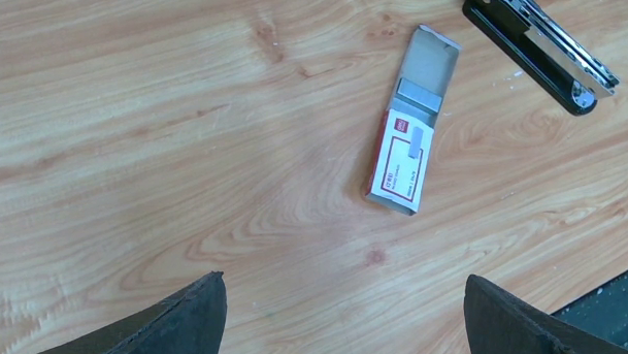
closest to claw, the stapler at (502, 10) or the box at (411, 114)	The box
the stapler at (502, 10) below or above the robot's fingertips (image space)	Above
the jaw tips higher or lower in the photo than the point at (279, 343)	Higher
